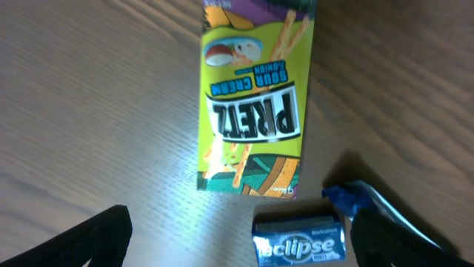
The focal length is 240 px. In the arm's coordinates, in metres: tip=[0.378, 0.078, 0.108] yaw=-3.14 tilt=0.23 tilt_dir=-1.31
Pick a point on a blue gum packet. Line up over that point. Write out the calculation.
Blue gum packet: at (305, 240)
Going straight down, the gripper lands at: (244, 154)
Error right in the image ≈ 0.053 m
Error up in the image ≈ -0.078 m
Image right, in the arm's axes = (cos(yaw), sin(yaw)) = (cos(-3.14), sin(-3.14)) = (-1.000, -0.002)
Image up, in the arm's axes = (-sin(yaw), cos(yaw)) = (0.002, -1.000)
Move = error right × image right + error up × image up = 0.053 × (-1.000, -0.002) + (-0.078) × (0.002, -1.000) = (-0.053, 0.078) m
Target = tip + move = (0.378, 0.078) + (-0.053, 0.078) = (0.325, 0.156) m
Length of the move = √((-0.053)² + 0.078²) = 0.094 m
Lined up before moving (within 0.02 m)? 0.094 ≥ 0.02, so no
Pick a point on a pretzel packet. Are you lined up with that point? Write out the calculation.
Pretzel packet: at (257, 30)
Going straight down, the gripper lands at: (244, 154)
Error right in the image ≈ 0.007 m
Error up in the image ≈ 0.084 m
Image right, in the arm's axes = (cos(yaw), sin(yaw)) = (cos(-3.14), sin(-3.14)) = (-1.000, -0.002)
Image up, in the arm's axes = (-sin(yaw), cos(yaw)) = (0.002, -1.000)
Move = error right × image right + error up × image up = 0.007 × (-1.000, -0.002) + 0.084 × (0.002, -1.000) = (-0.007, -0.084) m
Target = tip + move = (0.378, 0.078) + (-0.007, -0.084) = (0.371, -0.006) m
Length of the move = √((-0.007)² + (-0.084)²) = 0.084 m
Lined up (within 0.02 m)? 0.084 ≥ 0.02, so no
